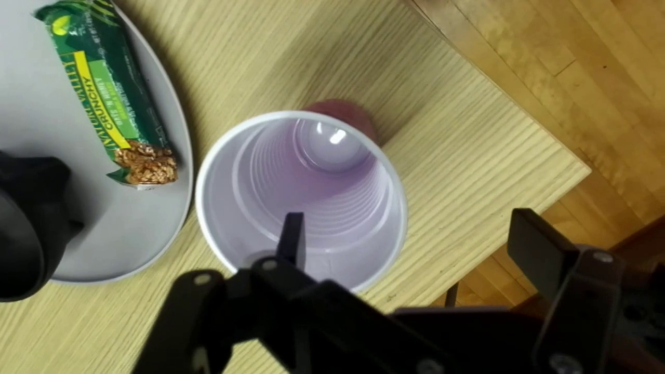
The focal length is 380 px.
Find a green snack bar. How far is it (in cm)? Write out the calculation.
Pixel: (84, 22)
Edges: (82, 106), (143, 78)
Span in pixels = sqrt((143 - 82)**2 + (106 - 78)**2) = 67 px
Physical span ~ 4.3 cm
Distance = focal length * physical span / span in pixels = 380 * 4.3 / 67 = 24.4 cm
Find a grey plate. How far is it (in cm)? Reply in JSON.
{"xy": [132, 219], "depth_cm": 31.5}
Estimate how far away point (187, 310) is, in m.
0.092
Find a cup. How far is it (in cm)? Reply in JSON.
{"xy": [298, 161], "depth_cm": 26.0}
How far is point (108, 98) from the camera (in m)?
0.248
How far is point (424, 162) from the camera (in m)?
0.270
